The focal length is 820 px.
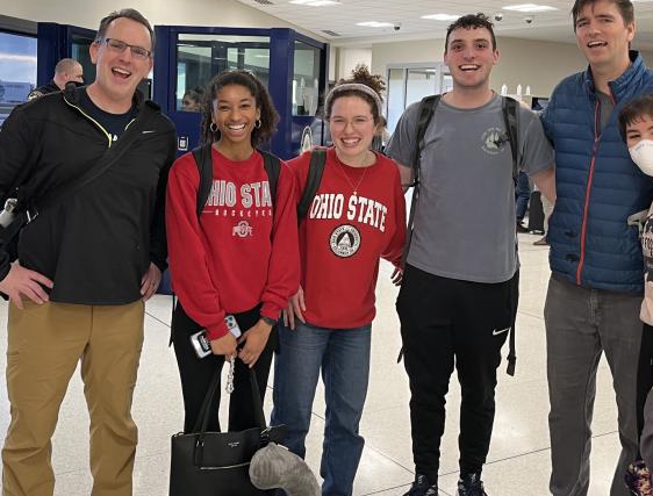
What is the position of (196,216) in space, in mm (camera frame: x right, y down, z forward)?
(-380, -93, 2443)

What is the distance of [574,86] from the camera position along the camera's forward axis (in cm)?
254

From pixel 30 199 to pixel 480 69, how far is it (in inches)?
57.0

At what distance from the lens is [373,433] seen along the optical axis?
12.7 feet

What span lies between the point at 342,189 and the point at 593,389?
1050mm

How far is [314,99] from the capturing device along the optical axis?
6964mm

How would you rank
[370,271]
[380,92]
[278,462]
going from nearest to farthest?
[278,462] < [370,271] < [380,92]

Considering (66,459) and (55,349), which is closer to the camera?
(55,349)

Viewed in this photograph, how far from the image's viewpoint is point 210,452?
2.38 m

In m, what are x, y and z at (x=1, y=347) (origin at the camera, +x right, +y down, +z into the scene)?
(-1.97, 0.61, 5.12)

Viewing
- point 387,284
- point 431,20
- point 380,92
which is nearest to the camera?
point 380,92

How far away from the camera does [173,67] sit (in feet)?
21.7

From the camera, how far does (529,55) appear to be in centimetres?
1882

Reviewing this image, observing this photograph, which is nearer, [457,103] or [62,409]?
[457,103]

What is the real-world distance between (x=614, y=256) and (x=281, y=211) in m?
1.01

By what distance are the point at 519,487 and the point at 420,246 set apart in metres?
1.24

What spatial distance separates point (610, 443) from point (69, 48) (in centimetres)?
577

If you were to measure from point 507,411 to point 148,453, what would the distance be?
5.97ft

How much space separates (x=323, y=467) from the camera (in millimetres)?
2992

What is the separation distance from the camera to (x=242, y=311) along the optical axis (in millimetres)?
2526

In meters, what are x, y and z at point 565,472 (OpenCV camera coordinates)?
(0.79, 0.74, 2.69)

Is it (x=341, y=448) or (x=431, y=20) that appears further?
(x=431, y=20)

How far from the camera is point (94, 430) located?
2.63 m
